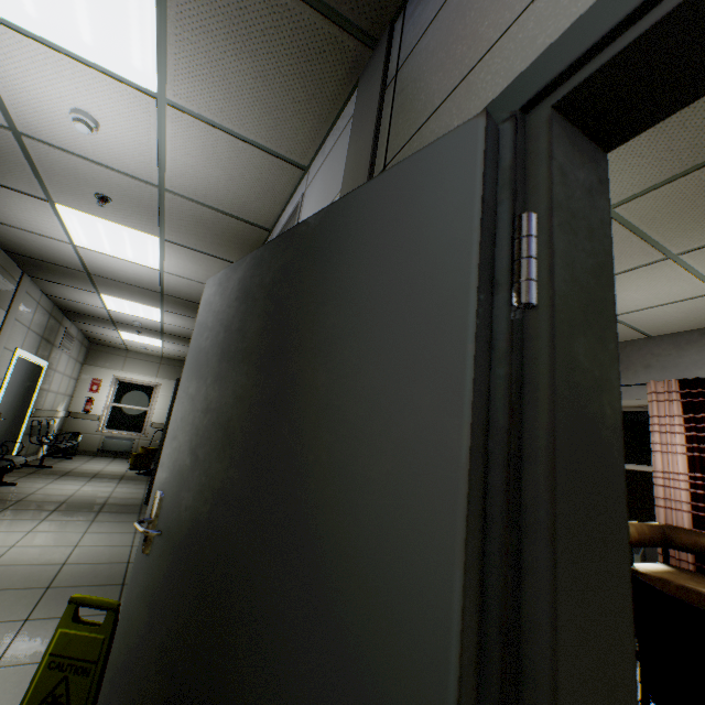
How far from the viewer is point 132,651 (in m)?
1.21

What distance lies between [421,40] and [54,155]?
310cm

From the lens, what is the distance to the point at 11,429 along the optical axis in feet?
21.9

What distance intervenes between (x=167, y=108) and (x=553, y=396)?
2821 mm

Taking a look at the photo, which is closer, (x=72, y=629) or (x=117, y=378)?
(x=72, y=629)

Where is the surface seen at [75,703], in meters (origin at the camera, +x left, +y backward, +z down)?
(1.03, -1.31, 1.31)

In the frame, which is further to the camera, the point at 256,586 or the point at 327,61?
the point at 327,61

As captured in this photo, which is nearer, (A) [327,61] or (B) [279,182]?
(A) [327,61]

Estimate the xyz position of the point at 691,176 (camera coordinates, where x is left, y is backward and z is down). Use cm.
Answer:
(-217, -225, -112)

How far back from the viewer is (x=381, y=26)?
1679 mm

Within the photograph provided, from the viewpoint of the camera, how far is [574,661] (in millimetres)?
487

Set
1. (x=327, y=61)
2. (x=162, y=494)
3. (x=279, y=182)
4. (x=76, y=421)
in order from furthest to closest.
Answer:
1. (x=76, y=421)
2. (x=279, y=182)
3. (x=327, y=61)
4. (x=162, y=494)

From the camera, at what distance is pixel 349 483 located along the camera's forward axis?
71 cm

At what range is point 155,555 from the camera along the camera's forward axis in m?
1.29

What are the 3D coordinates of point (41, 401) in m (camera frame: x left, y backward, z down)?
(7.00, -7.93, 1.10)

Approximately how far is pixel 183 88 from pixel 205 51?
1.07 ft

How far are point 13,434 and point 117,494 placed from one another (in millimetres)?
2779

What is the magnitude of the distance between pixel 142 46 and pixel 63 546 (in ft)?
14.1

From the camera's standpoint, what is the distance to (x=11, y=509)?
4.46 m

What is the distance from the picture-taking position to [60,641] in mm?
1392

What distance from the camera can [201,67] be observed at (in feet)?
6.53

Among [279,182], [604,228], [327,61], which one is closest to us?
[604,228]

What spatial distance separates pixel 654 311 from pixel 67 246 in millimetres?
7150
